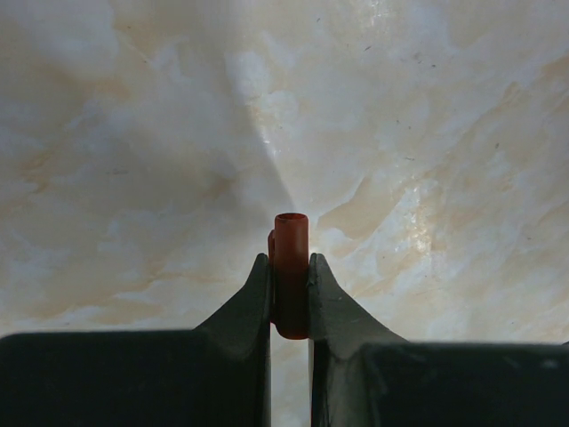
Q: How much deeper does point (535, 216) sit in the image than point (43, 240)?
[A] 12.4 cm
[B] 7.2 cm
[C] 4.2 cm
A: [B] 7.2 cm
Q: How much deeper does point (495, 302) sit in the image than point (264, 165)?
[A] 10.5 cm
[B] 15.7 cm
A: [A] 10.5 cm
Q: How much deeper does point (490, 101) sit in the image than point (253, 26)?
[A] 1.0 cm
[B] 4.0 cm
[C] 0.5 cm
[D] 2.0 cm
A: [B] 4.0 cm
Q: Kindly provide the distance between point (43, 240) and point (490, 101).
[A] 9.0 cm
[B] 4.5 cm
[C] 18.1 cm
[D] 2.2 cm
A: [C] 18.1 cm
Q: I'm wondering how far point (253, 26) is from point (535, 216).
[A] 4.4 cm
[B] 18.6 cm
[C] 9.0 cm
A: [B] 18.6 cm
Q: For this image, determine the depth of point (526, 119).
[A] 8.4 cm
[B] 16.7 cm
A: [B] 16.7 cm
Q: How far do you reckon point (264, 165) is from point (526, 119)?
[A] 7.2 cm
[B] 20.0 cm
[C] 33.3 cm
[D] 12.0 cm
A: [D] 12.0 cm
